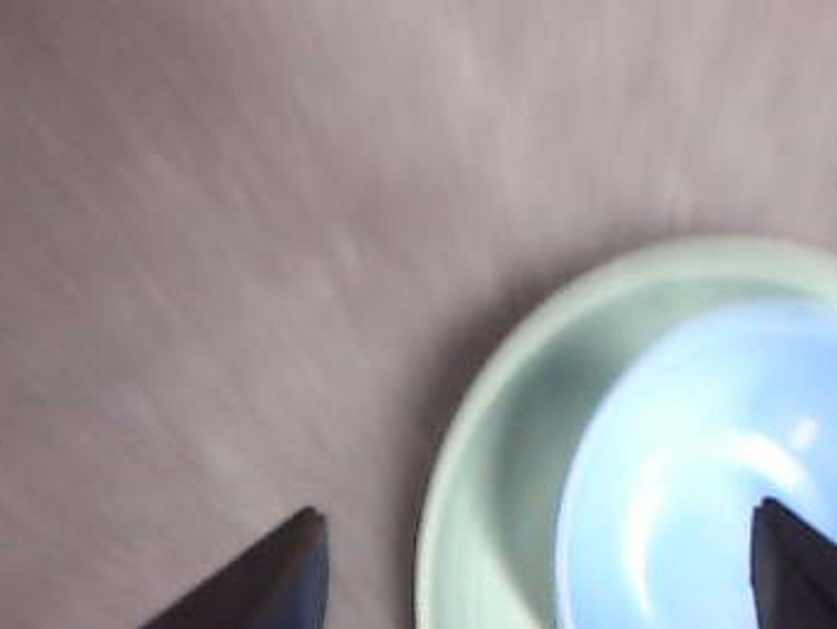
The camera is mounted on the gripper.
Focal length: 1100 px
Question: Which horizontal and vertical shift centers the end effector on the bowl at column 683, row 550, in centimeters?
Answer: 4.3 centimetres to the right, 13.3 centimetres down

Question: How far is it, along the gripper's heading, from the fingertips to the bowl at column 683, row 550, in centimeters?
Answer: 19.0 centimetres

